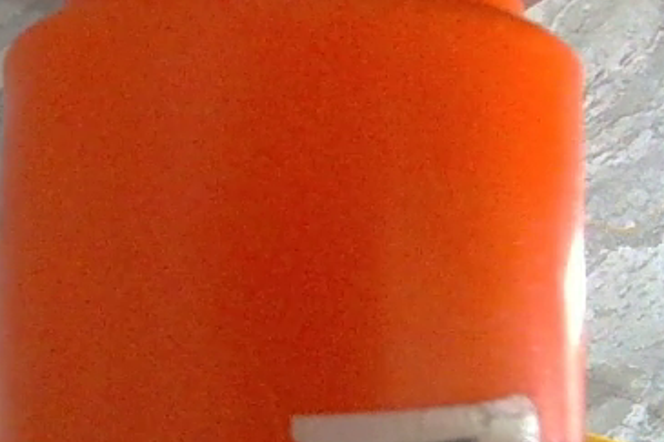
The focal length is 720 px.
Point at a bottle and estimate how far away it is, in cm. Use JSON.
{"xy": [288, 291], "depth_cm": 5.5}
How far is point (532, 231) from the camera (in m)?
0.06
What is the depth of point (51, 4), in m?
0.11
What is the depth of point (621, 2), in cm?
12.8
